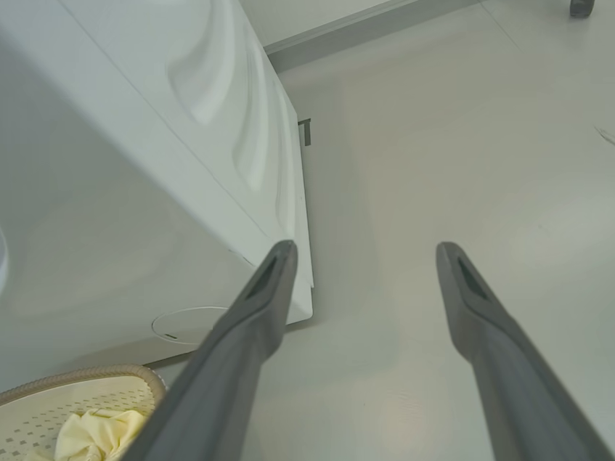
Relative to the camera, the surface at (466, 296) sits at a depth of 8 cm.
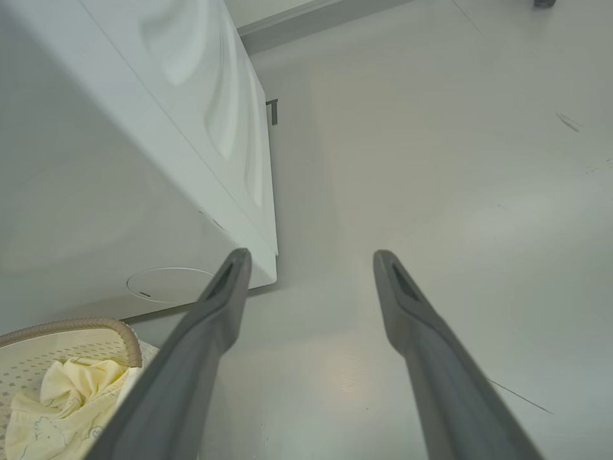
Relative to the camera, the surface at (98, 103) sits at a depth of 17 cm.
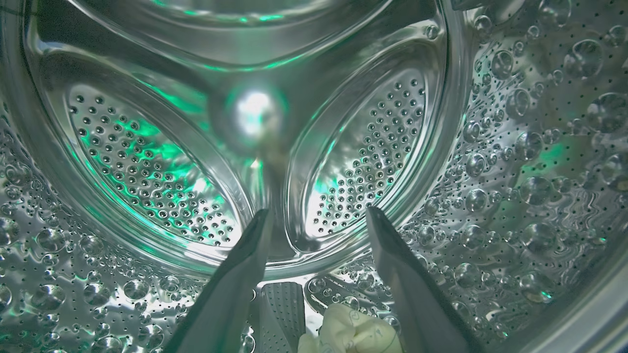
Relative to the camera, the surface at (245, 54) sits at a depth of 25 cm.
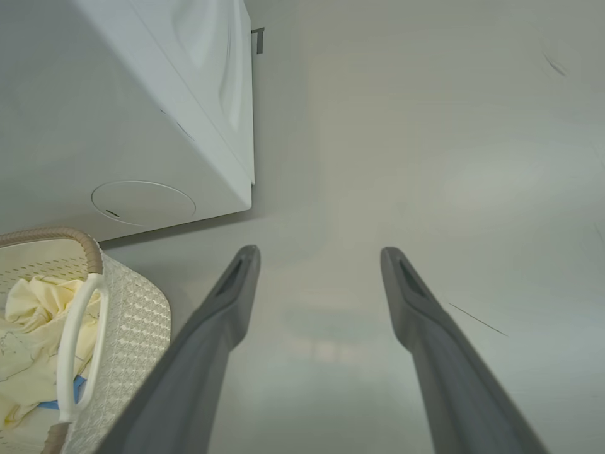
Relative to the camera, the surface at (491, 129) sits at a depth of 41 cm.
